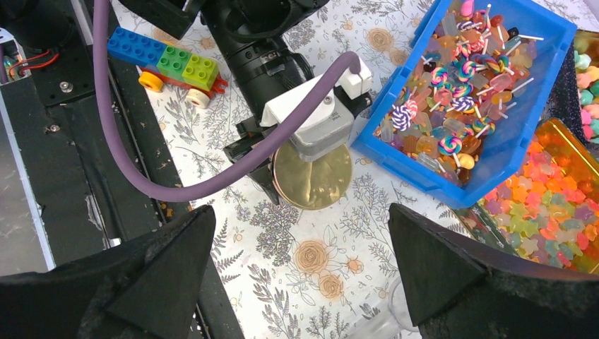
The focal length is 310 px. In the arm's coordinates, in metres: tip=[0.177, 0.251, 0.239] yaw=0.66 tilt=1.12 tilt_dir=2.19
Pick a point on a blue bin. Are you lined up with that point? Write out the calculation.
Blue bin: pixel (537, 22)
Going straight down, the gripper lands at: (286, 233)
Offset right in the image ≈ 0.292 m
Offset up in the image ≈ 0.241 m
Image right, in the arm's axes = (cos(yaw), sin(yaw)) = (cos(0.66), sin(0.66)) = (0.790, 0.613)
Image up, in the arm's axes = (-sin(yaw), cos(yaw)) = (-0.613, 0.790)
Move = offset right · image right + offset up · image up = 0.292 · (0.790, 0.613) + 0.241 · (-0.613, 0.790) = (0.083, 0.369) m
Target = tip + move = (0.177, 0.251) + (0.083, 0.369) = (0.260, 0.620) m
Distance to move = √(0.083² + 0.369²) = 0.378 m
Lined up (within 0.02 m)? 0.378 ≥ 0.02, so no
